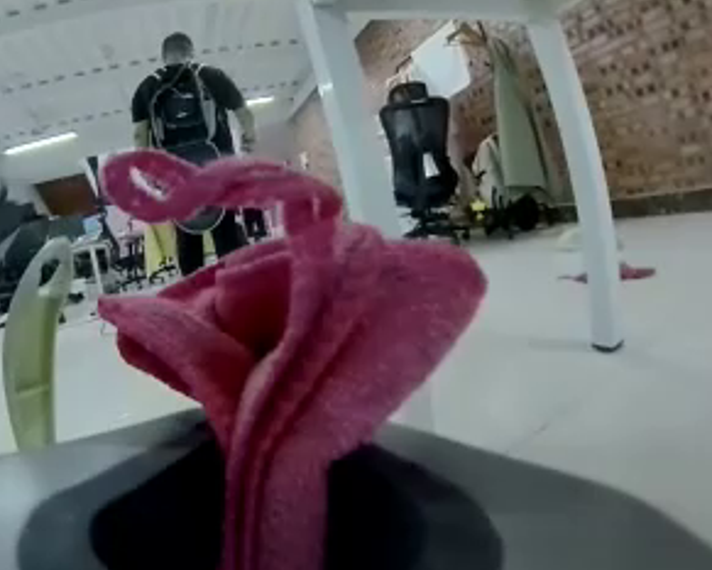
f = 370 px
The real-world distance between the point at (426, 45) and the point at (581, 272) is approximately 2.1 m.
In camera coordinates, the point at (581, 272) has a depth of 1.3 m.
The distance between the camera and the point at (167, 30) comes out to 3.2 m.
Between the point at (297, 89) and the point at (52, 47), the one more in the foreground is the point at (52, 47).
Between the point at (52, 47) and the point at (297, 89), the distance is 3.9 m.
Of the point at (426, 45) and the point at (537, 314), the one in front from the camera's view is the point at (537, 314).
